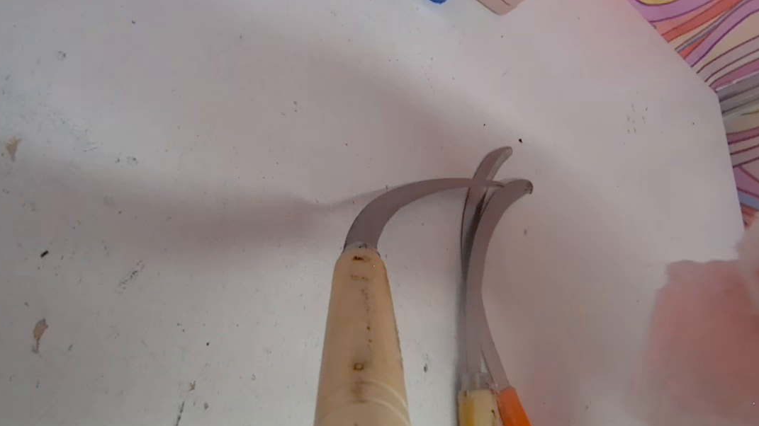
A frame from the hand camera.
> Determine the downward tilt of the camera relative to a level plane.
47 deg.
